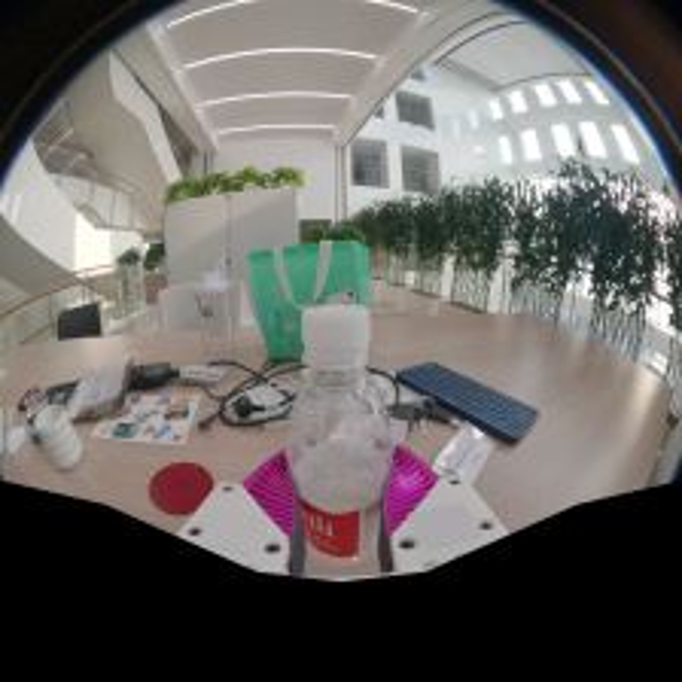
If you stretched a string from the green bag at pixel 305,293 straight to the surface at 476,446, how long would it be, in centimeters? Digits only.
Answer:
42.2
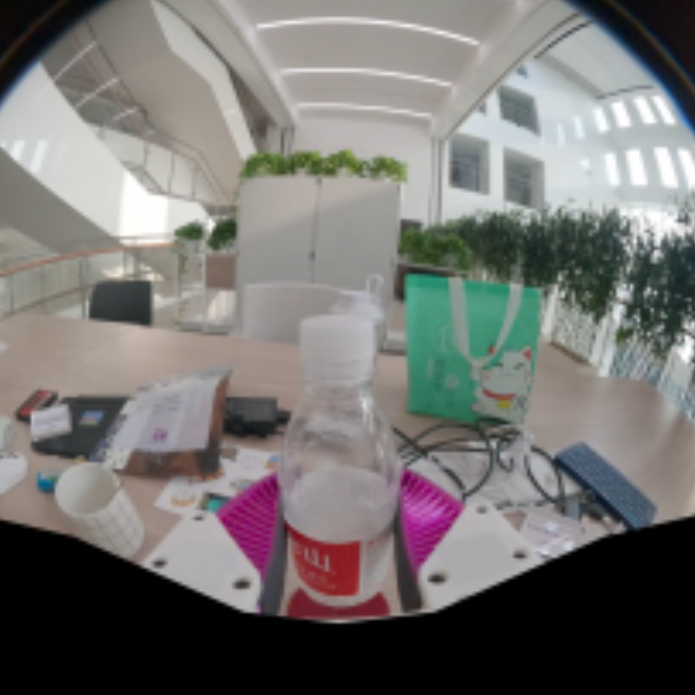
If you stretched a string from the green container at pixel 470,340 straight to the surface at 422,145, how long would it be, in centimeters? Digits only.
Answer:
711.6
